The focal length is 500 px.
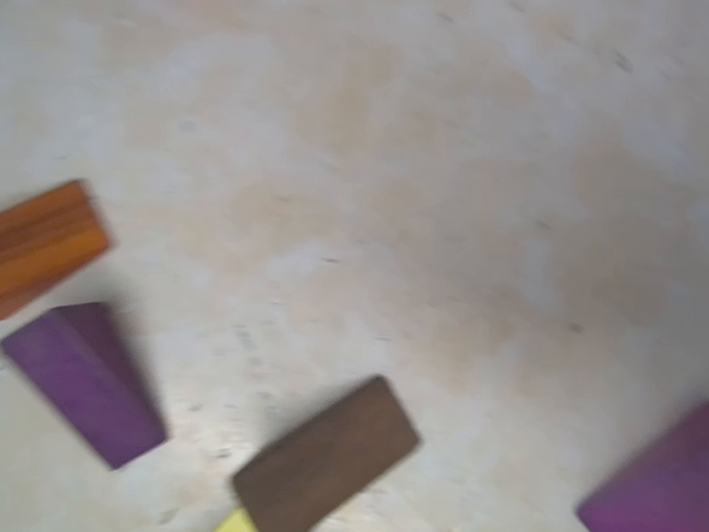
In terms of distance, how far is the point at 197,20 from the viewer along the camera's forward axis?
195mm

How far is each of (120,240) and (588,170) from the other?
6.96 inches

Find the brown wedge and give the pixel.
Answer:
[326,463]

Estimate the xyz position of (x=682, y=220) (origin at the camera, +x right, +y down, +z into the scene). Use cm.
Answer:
(10.9, -1.4, 16.0)

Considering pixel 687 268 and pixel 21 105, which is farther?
pixel 21 105

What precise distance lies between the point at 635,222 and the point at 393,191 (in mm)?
82

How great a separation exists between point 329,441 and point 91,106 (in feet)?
0.501

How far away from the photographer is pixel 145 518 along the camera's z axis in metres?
0.204

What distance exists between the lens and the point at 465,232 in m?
0.175

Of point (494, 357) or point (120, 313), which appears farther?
point (120, 313)

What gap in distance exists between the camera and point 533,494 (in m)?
0.171

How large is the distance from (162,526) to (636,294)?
0.198m

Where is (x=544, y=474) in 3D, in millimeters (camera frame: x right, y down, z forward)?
(67, 69, 171)

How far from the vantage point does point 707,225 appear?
6.26 inches

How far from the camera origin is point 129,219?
0.202 meters

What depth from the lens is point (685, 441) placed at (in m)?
0.153

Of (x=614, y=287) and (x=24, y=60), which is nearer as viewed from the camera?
(x=614, y=287)

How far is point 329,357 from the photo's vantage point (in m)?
0.186
